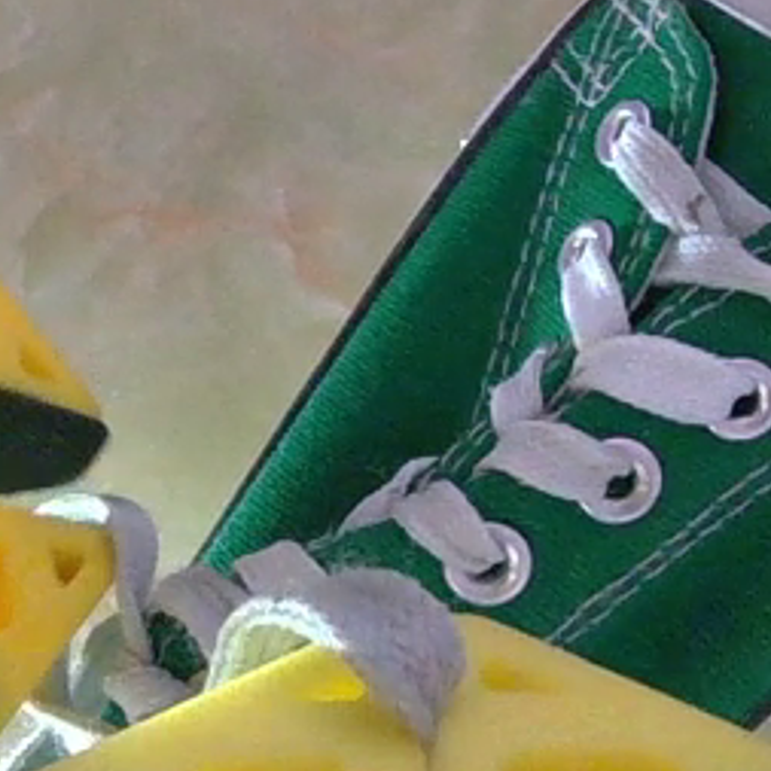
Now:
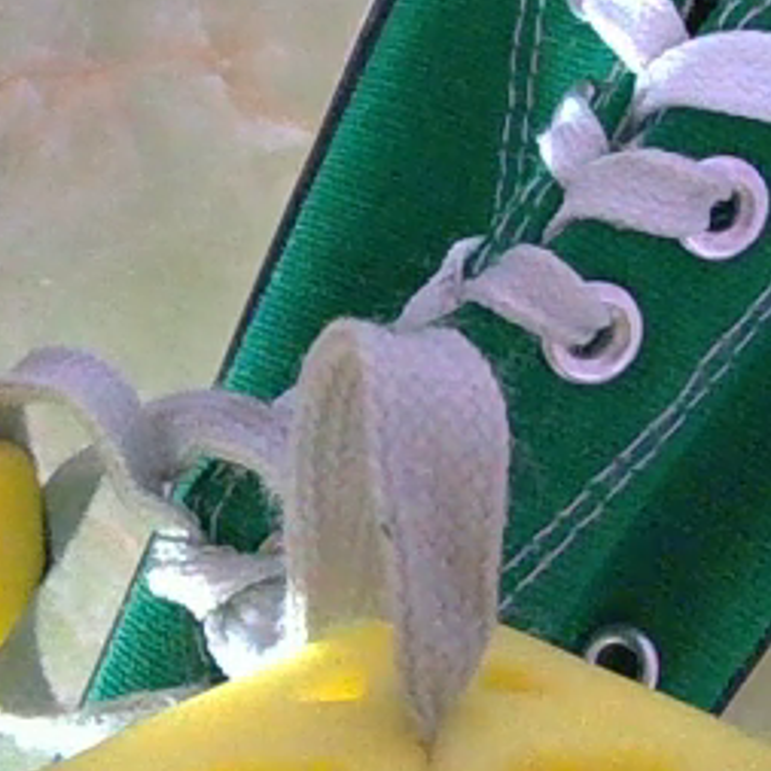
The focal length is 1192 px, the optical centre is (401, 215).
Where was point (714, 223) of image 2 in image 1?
[609, 494]
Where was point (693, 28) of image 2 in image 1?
[635, 321]
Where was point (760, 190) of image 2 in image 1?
[655, 472]
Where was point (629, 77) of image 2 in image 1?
[572, 353]
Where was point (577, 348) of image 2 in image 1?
[472, 575]
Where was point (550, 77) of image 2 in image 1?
[533, 325]
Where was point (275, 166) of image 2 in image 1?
[316, 334]
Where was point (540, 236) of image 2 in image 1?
[469, 472]
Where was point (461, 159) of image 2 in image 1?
[448, 379]
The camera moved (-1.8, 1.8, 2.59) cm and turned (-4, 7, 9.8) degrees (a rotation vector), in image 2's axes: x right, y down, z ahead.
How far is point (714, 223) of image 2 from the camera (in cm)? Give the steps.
Same point in image 1: (609, 494)
Lens distortion: small
Corrected for the turn = (609, 494) rotated by (4, -7, -9.8) degrees = (496, 378)
Parallax in x = 496 - 714 = -218 px
Pixels from centre = 496 - 401 = 95 px
Depth = (focal length · move right - pixels from centre · move ahead) / parallax = (1192 · (-1.8) - 95 · 2.59) / (-218) = (-2145.6 - 246.05) / (-218) = -2391.65 / (-218) = 11.0 cm
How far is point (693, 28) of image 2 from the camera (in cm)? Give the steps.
Same point in image 1: (635, 321)
Lens distortion: small
Corrected for the turn = (635, 321) rotated by (4, -7, -9.8) degrees = (494, 209)
Parallax in x = 494 - 693 = -199 px
Pixels from centre = 494 - 401 = 93 px
Depth = (focal length · move right - pixels from centre · move ahead) / parallax = (1192 · (-1.8) - 93 · 2.59) / (-199) = (-2145.6 - 240.87) / (-199) = -2386.47 / (-199) = 12.0 cm
